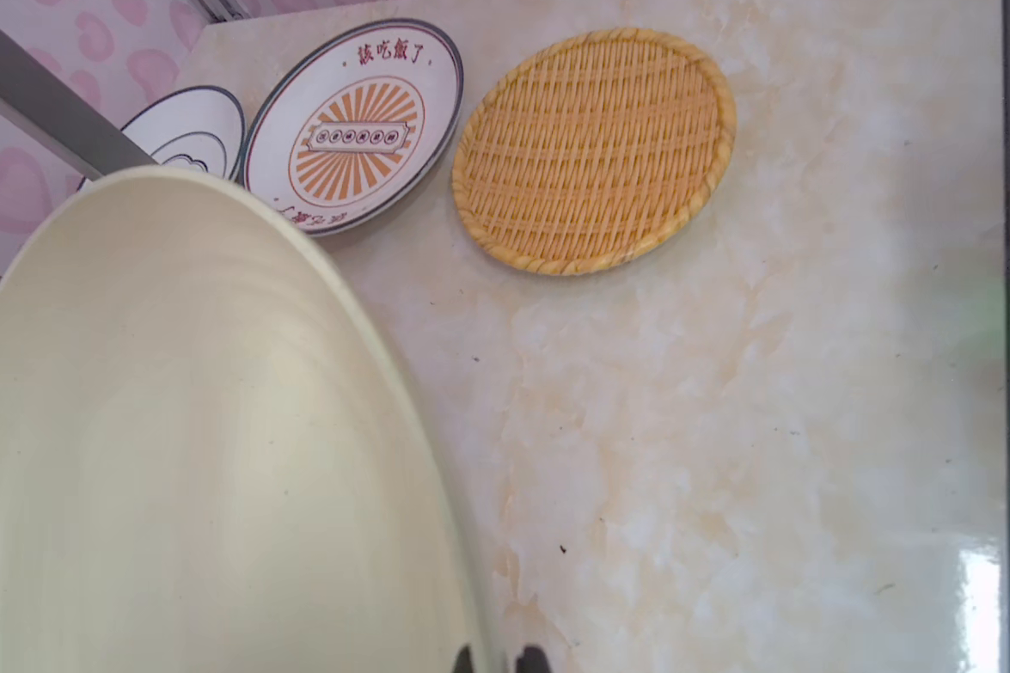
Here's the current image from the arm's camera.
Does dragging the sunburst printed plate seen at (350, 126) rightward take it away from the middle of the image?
No.

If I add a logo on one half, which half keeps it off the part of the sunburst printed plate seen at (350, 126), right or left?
Right.

